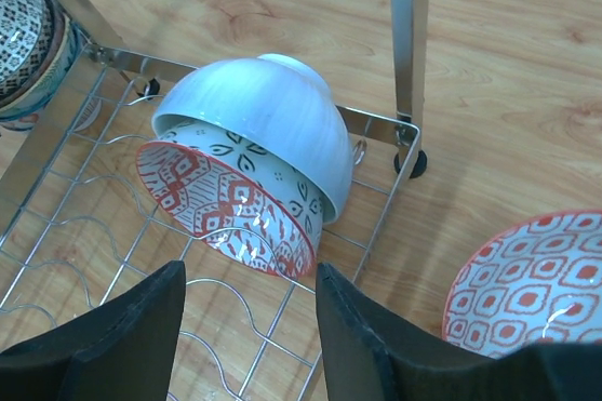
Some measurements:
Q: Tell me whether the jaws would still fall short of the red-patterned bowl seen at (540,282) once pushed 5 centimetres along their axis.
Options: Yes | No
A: No
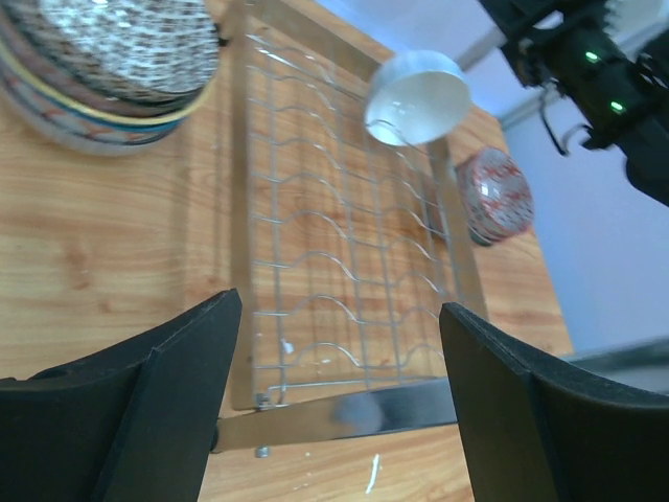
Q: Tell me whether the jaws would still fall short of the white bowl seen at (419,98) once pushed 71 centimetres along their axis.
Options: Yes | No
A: No
